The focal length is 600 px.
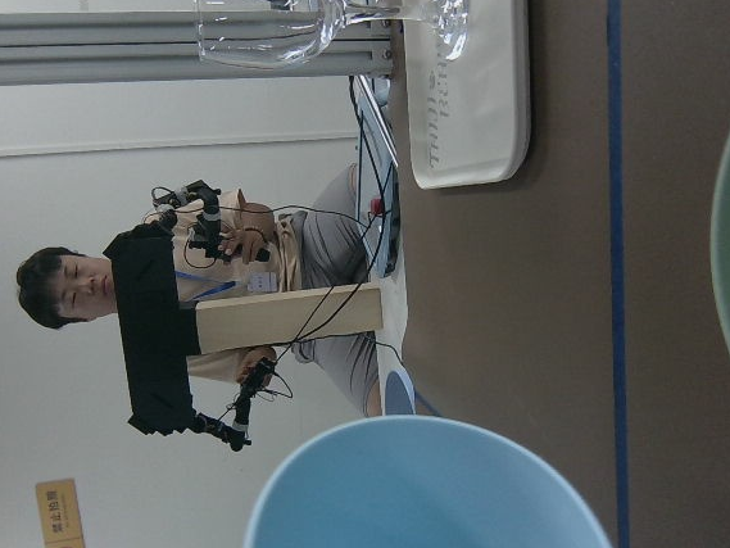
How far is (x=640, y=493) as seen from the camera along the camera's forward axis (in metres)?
0.300

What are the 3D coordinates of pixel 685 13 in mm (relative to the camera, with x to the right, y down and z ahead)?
(129, -105, 240)

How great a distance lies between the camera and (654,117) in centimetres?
26.3

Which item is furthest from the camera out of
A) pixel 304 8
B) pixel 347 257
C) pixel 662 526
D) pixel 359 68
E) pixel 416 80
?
pixel 347 257

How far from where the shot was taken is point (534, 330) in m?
0.393

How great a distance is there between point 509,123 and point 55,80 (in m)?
0.434

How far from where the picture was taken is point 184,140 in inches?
94.99

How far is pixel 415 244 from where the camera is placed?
2.096 feet

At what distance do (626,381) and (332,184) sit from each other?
1.232 m

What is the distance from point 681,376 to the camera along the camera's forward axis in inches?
10.33

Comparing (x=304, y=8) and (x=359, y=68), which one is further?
(x=359, y=68)

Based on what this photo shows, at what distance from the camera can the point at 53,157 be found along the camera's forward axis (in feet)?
7.621

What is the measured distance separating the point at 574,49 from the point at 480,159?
133 millimetres

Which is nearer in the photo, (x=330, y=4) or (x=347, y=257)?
(x=330, y=4)

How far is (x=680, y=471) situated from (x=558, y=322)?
11.4 centimetres

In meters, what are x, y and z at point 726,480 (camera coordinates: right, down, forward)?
(0.149, 0.085, 0.242)

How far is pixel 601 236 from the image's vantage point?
311mm

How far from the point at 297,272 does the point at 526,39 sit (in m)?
1.342

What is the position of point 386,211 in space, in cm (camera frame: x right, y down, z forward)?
(3.8, -11.0, 104.8)

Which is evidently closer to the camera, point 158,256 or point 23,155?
point 158,256

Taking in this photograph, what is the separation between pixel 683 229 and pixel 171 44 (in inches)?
20.28

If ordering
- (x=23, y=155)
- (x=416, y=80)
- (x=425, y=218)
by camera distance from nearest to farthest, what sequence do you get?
(x=416, y=80) < (x=425, y=218) < (x=23, y=155)

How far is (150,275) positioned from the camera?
1203 mm
